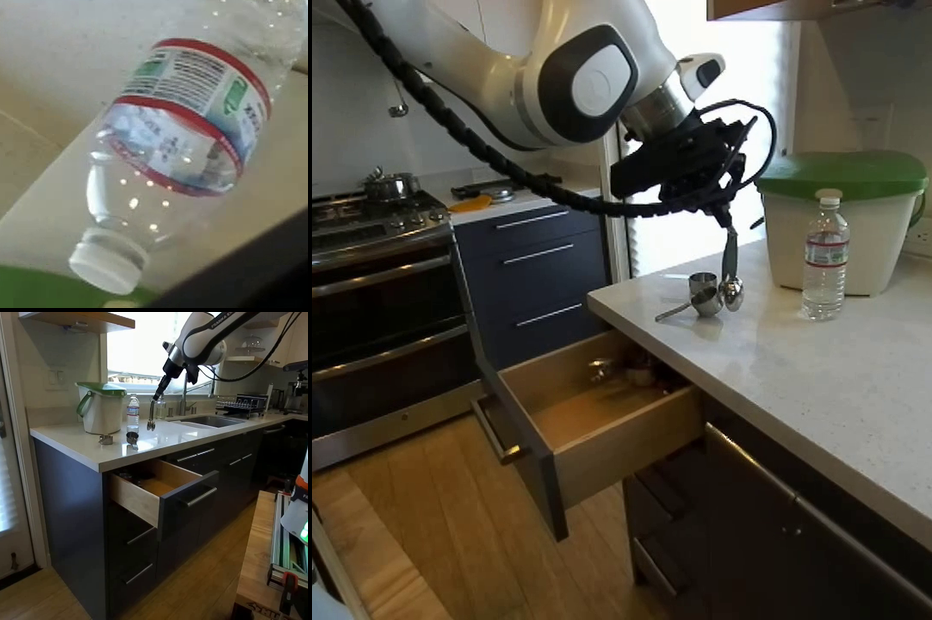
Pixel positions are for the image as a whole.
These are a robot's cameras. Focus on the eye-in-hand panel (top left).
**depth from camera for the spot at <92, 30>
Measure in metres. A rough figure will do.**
Approximately 0.55 m.

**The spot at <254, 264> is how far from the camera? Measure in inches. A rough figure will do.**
Approximately 4 in.

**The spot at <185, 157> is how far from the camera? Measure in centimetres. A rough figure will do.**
Approximately 32 cm.

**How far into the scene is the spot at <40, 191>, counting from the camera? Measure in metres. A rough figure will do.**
Approximately 0.45 m.

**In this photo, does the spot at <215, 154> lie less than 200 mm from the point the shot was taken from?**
No.

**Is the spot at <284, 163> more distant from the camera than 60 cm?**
No.

